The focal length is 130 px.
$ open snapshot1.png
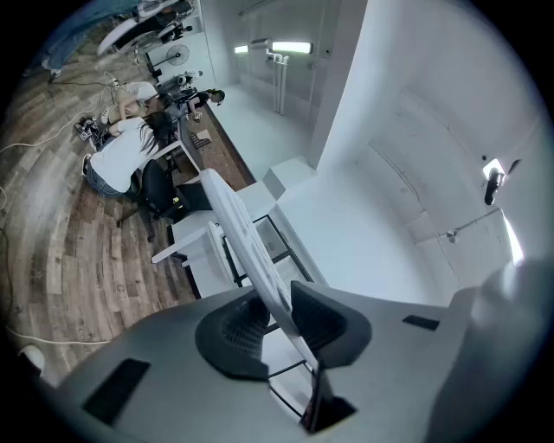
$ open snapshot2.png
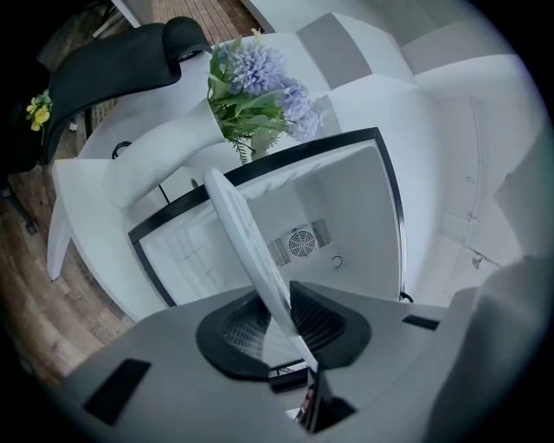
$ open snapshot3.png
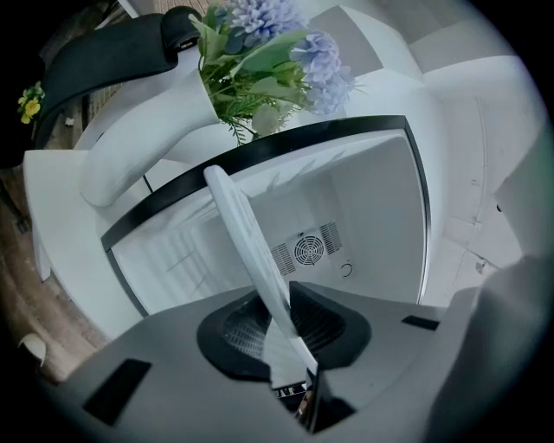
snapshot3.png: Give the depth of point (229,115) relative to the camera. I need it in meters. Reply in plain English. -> Looks like 0.12 metres.
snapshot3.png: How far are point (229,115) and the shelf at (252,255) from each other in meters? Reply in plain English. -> I'd say 0.16 metres.
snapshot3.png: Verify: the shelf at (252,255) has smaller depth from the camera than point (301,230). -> Yes.
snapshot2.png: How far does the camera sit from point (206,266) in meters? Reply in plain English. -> I'd estimate 0.28 metres.
